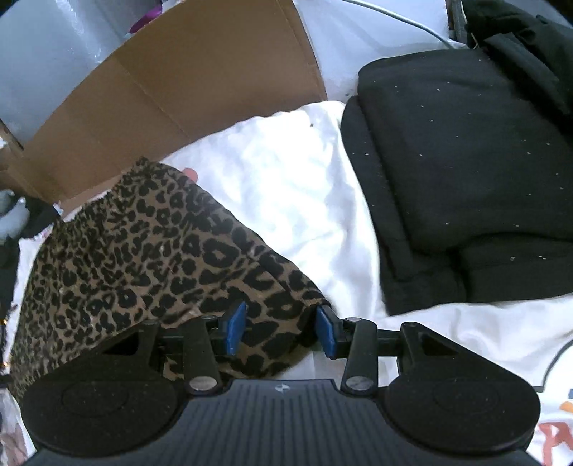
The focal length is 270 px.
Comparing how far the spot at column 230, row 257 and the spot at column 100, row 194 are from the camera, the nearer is the spot at column 230, row 257.
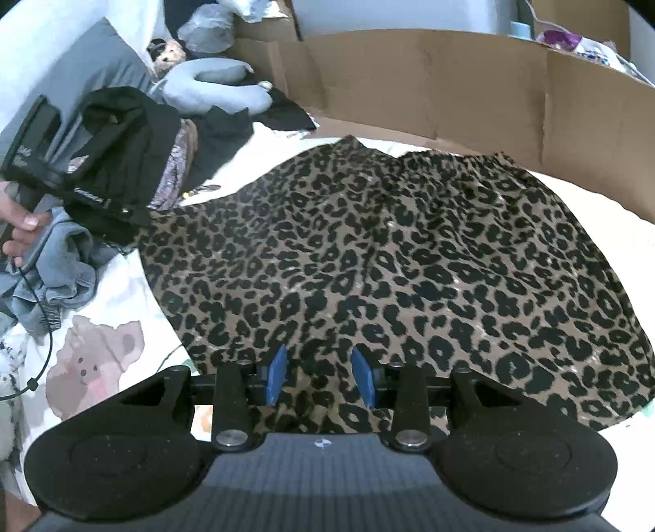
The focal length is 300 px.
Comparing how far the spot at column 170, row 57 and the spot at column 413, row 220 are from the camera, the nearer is the spot at column 413, row 220.
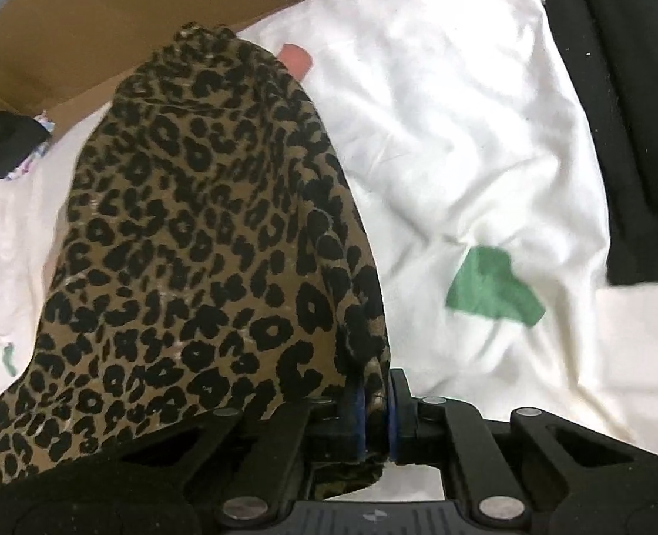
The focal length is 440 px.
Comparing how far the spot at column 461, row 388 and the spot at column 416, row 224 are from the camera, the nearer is the spot at column 461, row 388.
